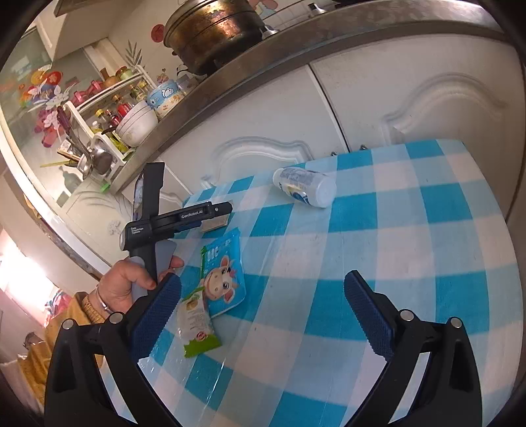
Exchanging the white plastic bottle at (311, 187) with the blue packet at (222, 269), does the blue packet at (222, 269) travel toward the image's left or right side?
Right.
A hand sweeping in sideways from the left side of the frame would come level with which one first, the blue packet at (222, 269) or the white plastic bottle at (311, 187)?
The blue packet.
